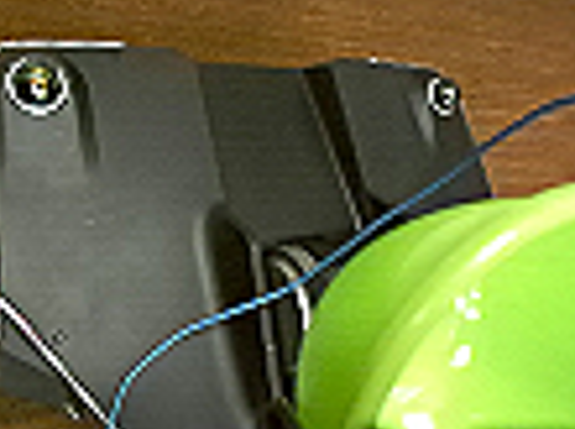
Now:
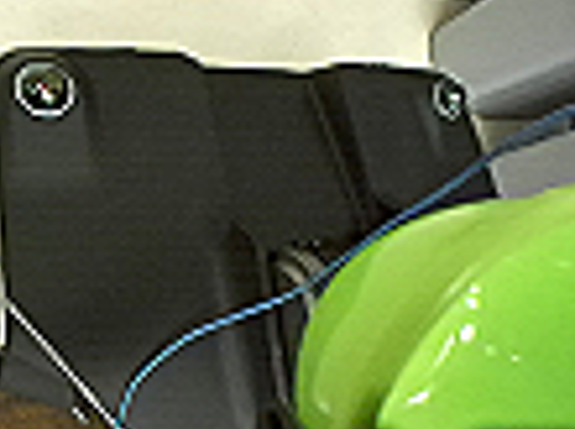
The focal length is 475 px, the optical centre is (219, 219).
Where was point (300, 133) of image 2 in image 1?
[294, 129]
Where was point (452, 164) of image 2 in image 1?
[446, 159]
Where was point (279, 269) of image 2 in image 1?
[273, 264]
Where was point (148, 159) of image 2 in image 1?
[141, 155]
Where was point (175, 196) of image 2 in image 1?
[168, 191]
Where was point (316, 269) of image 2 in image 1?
[310, 264]
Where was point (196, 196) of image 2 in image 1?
[189, 191]
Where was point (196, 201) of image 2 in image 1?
[189, 196]
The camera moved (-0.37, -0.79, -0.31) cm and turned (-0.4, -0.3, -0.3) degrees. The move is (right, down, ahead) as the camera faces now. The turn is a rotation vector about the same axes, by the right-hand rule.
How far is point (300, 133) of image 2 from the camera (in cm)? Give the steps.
Match in image 1: (294, 129)
Lens distortion: small
Without the rotation = (294, 129) rotated by (0.4, 0.3, 0.3) degrees = (297, 126)
Parallax in y = 126 - 133 = -7 px, too small to triangulate
Estimated depth ≈ 60.6 cm
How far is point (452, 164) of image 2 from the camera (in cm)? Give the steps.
Match in image 1: (446, 159)
Lens distortion: small
Without the rotation = (446, 159) rotated by (0.4, 0.3, 0.3) degrees = (450, 157)
Parallax in y = 157 - 164 = -7 px, too small to triangulate
Estimated depth ≈ 64.9 cm
